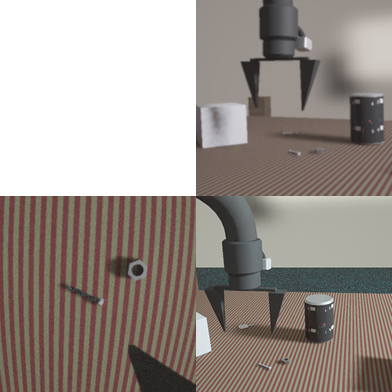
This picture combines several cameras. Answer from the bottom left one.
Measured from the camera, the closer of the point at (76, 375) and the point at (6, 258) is the point at (6, 258).
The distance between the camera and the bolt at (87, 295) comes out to 209 mm.
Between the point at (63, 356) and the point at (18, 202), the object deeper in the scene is the point at (63, 356).
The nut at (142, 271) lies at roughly 205 mm from the camera.
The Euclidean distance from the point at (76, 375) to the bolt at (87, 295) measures 90 mm.
